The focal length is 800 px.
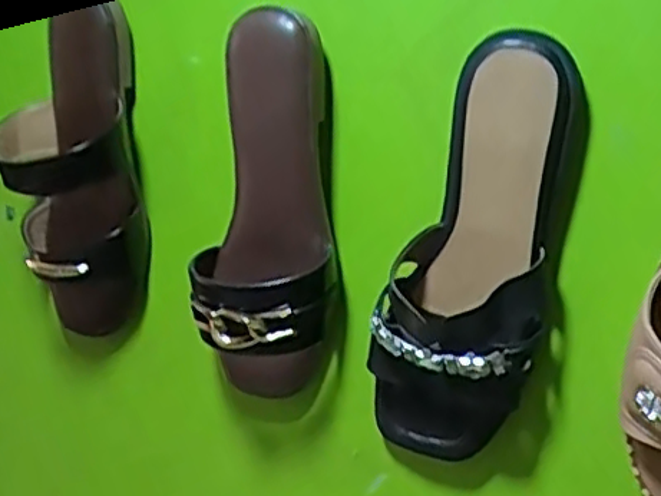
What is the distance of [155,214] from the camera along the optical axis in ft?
1.679

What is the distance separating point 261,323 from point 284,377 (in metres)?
0.058

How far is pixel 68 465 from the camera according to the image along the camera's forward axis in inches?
27.11

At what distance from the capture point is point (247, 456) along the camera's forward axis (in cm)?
58.6

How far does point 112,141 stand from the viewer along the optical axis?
497 mm

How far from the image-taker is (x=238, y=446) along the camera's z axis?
58.0 cm

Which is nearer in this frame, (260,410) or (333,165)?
(333,165)

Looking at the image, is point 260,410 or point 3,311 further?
point 3,311

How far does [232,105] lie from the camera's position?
0.461 metres

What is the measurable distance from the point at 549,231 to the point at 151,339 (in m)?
0.293

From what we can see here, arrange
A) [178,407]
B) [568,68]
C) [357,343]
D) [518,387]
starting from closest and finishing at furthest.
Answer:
[568,68] → [518,387] → [357,343] → [178,407]

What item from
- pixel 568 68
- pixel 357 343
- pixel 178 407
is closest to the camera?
pixel 568 68

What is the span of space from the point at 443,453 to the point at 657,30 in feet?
0.881

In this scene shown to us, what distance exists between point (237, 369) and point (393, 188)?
151mm

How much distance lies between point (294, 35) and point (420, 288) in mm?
159

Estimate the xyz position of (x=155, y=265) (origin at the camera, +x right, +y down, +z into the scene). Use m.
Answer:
(-0.114, 0.012, 0.531)

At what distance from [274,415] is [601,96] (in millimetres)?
295

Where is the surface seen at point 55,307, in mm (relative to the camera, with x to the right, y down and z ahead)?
(-195, 42, 578)

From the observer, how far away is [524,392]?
1.495ft

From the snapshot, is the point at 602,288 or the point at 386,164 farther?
the point at 386,164

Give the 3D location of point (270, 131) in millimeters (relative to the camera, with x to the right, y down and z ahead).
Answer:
(-34, -66, 454)

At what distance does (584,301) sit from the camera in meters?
0.437

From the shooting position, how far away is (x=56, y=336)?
610 mm
